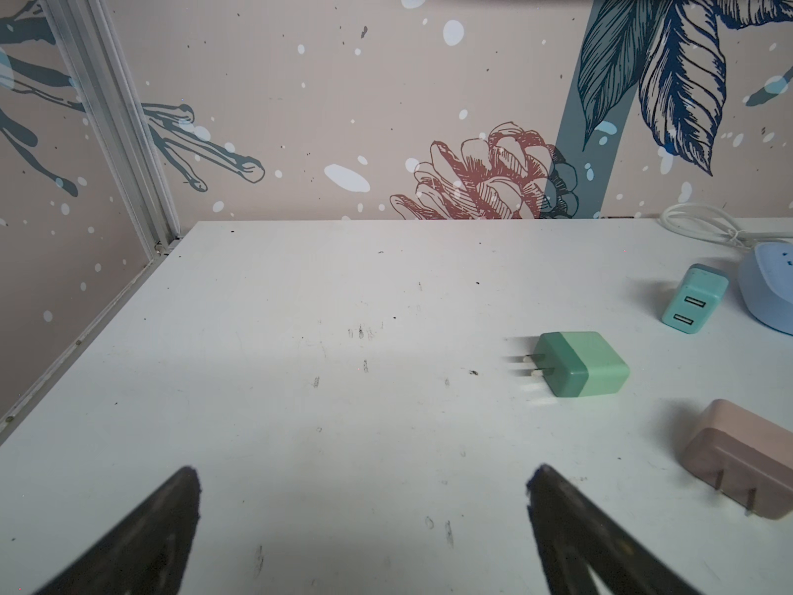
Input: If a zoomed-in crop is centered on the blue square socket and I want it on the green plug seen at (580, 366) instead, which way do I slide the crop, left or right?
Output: left
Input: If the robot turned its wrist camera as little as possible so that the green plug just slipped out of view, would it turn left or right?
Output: left
